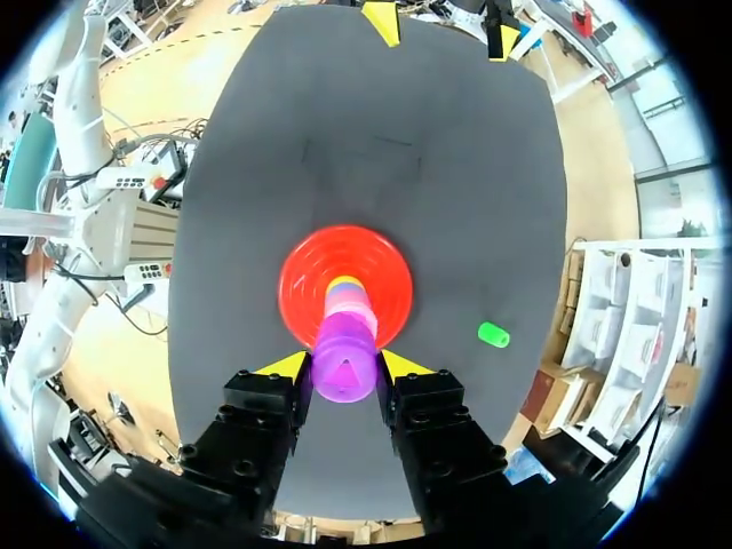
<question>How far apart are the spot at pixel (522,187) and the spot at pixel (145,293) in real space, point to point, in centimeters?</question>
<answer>119.3</answer>
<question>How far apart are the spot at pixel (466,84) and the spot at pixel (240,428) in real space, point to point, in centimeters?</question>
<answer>50.6</answer>
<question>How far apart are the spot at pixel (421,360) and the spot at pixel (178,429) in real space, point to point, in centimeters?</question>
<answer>50.8</answer>
